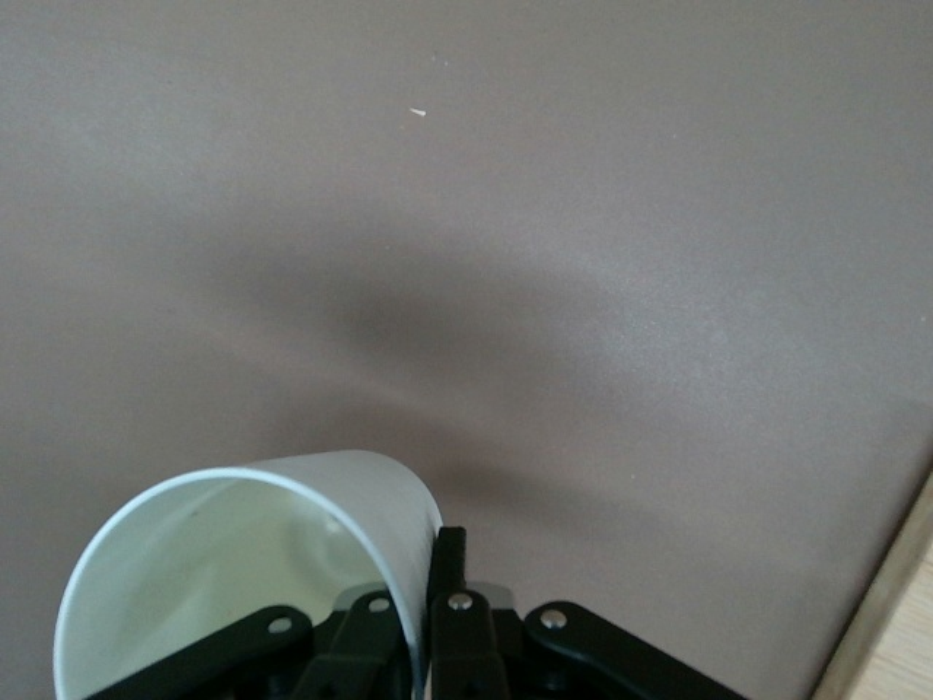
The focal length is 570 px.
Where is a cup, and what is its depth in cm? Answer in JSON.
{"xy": [215, 546], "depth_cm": 15.9}
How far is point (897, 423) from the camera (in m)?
0.205
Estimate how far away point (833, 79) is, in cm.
20.0
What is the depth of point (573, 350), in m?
0.216
